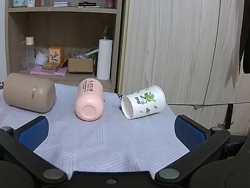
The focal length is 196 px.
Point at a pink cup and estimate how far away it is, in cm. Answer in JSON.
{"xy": [89, 100], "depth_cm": 39.1}
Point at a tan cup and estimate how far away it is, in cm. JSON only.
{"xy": [29, 92], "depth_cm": 38.4}
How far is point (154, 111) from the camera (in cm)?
42.9
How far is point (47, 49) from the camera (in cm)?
103.8
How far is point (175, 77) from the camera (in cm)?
78.1
